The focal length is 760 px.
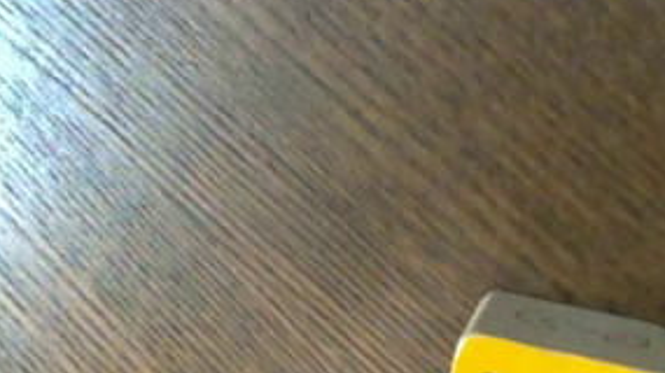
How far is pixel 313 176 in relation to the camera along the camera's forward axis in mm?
128

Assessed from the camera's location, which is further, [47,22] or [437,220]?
[47,22]

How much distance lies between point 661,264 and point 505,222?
25mm

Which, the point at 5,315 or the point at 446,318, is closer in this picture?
the point at 446,318

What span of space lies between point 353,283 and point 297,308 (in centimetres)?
1.1

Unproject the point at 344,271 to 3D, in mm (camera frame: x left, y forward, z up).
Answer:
(-2, 127, -14)

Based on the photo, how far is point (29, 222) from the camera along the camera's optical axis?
14.4 centimetres

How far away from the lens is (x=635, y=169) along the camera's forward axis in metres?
0.111

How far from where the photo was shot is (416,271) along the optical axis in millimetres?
123

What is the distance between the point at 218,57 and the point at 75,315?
0.053m

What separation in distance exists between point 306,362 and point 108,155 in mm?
50

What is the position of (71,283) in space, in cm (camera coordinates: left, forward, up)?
(4.6, 14.3, -1.8)

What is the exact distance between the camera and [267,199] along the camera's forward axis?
0.428 feet

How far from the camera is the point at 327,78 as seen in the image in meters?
0.126

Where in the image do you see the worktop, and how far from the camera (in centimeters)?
(183,50), 13.4 centimeters

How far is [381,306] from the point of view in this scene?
0.125 m

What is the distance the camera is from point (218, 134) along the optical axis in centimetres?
13.2
